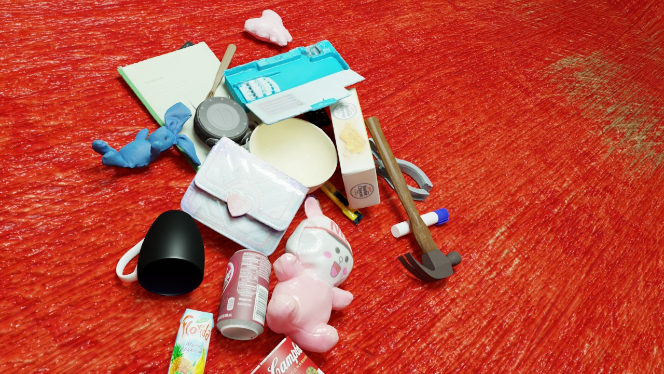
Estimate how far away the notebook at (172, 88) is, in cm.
85.4
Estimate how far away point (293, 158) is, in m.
0.783
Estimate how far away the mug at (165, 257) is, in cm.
65.4
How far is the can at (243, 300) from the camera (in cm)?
66.6
